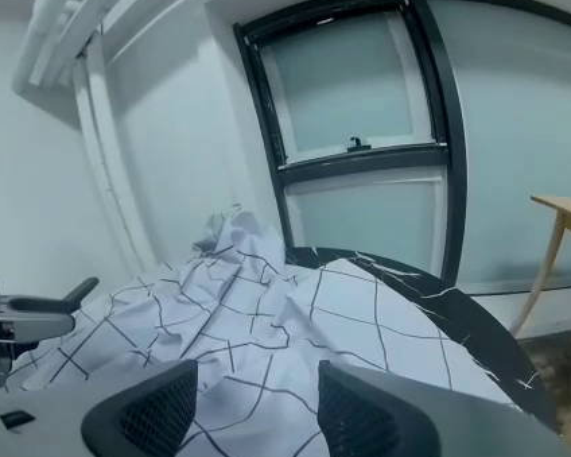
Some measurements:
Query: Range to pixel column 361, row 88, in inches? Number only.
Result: 35.6
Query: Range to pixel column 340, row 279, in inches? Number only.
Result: 9.3
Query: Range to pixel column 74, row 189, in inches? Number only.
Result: 33.8
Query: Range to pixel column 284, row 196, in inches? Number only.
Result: 44.9
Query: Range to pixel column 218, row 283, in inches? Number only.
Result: 11.6
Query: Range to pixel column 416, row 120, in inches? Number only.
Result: 34.8
